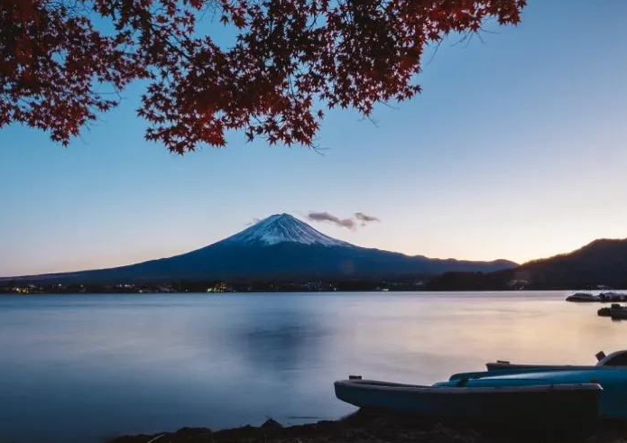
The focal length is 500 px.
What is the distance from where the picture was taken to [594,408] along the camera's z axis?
21.6 feet

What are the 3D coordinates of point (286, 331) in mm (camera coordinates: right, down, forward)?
(-1971, 8011, 36709)

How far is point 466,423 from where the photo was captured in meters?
7.30

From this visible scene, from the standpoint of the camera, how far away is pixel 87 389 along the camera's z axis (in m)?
15.0

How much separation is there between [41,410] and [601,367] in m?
12.0

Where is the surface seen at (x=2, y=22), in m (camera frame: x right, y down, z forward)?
(-3.98, -2.55, 6.39)

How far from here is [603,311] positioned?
47783 mm

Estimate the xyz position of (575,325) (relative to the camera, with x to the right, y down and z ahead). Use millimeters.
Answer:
(19910, 7886, 38312)

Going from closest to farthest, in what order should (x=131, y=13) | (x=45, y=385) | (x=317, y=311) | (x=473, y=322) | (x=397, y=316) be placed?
(x=131, y=13), (x=45, y=385), (x=473, y=322), (x=397, y=316), (x=317, y=311)

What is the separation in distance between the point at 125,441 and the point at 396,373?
12.0m

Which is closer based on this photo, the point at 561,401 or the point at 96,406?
the point at 561,401

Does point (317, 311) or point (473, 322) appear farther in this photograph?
point (317, 311)

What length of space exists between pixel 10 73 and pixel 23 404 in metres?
9.23

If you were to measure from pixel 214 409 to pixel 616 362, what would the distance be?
8.82 meters

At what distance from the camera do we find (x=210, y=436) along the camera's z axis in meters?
7.51

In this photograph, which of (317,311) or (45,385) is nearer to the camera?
(45,385)

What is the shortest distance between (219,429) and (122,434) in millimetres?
1902

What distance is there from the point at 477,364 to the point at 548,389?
1358 cm

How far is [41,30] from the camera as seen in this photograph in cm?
687

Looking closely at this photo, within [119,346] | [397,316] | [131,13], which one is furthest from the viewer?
[397,316]

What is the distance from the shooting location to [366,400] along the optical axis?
892 centimetres

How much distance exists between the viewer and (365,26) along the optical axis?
5.72 metres

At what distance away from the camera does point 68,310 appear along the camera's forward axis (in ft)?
255
